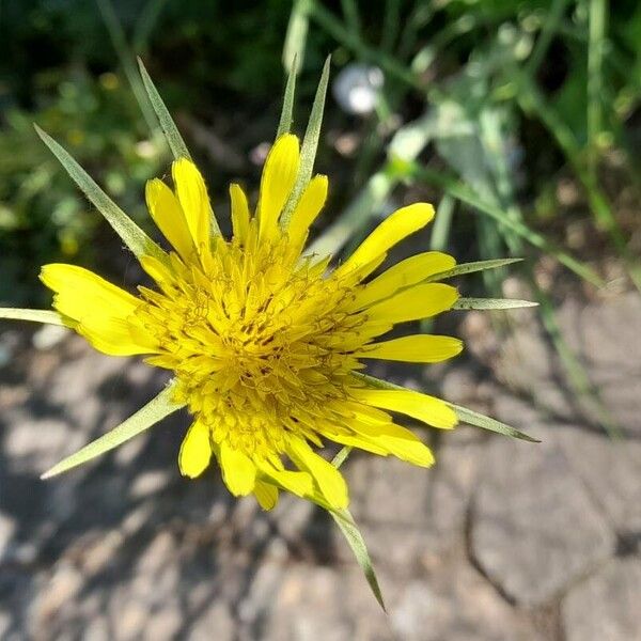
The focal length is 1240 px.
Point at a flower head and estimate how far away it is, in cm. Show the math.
Position in the image: (271, 332)
Opposite edges: (47, 265), (451, 425)
Apparent span = √((451 - 47)² + (425 - 265)²) = 435 px
Actual span ≈ 5.0 cm
Distance from the camera = focal length · actual span / apparent span = 1240 · 5.0 / 435 = 14.3 cm
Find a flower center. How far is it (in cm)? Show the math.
Position in the image: (254, 342)
Opposite edges: (173, 276), (329, 404)
Apparent span = √((329 - 173)² + (404 - 276)²) = 202 px
Actual span ≈ 2.3 cm
Distance from the camera = focal length · actual span / apparent span = 1240 · 2.3 / 202 = 14.1 cm
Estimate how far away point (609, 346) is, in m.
0.211
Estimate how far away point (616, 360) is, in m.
0.210
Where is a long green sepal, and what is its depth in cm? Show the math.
Position in the image: (456, 408)
Opposite edges: (352, 374), (537, 440)
Apparent span = √((537 - 352)² + (440 - 374)²) = 196 px
Actual span ≈ 2.0 cm
Distance from the camera = focal length · actual span / apparent span = 1240 · 2.0 / 196 = 12.7 cm
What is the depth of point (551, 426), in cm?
20.8
